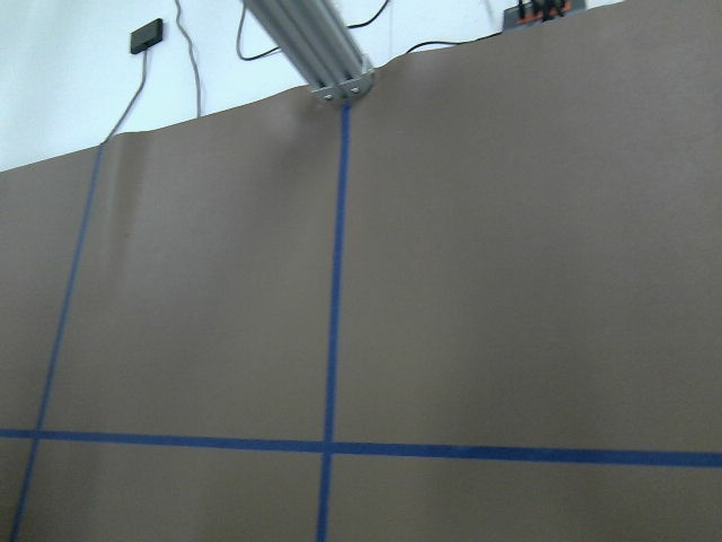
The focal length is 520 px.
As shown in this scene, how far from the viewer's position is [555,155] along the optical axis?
18.55 inches

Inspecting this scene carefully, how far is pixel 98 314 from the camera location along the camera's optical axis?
0.66m

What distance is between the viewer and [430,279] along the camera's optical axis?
1.597 ft

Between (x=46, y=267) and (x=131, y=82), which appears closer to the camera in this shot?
(x=46, y=267)

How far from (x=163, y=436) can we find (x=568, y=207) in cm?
47.1

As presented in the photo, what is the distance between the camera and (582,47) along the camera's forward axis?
0.49 metres

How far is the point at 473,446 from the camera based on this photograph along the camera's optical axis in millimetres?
429

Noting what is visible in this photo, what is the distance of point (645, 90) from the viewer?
454 millimetres

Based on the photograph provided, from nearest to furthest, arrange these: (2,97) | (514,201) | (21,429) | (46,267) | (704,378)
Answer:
(704,378), (514,201), (21,429), (46,267), (2,97)

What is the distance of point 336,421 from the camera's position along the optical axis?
48.5cm

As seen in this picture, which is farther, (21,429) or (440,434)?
(21,429)

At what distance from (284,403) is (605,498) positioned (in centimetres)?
28.9

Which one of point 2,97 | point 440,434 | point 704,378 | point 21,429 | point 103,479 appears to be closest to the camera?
point 704,378

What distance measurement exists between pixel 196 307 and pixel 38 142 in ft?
2.25

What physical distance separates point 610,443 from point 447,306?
168 millimetres

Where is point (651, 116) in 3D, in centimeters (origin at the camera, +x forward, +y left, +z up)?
(44.6, -24.9, 13.1)

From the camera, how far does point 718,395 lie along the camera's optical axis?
0.37 metres

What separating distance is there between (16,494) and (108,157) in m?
0.45

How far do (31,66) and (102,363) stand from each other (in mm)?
846

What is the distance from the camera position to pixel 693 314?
392 mm

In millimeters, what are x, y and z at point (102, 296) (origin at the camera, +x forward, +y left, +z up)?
(663, 330, -35)

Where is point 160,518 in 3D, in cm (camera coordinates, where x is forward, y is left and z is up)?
(53.2, 20.6, -25.6)
